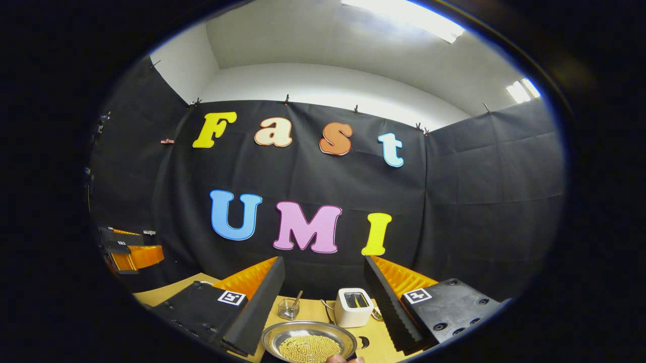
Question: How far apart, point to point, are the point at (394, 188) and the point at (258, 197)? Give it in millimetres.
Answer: 855 mm

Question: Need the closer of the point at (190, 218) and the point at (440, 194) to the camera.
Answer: the point at (190, 218)

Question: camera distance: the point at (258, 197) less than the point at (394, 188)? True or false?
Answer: true

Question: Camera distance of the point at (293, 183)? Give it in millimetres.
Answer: 922 mm

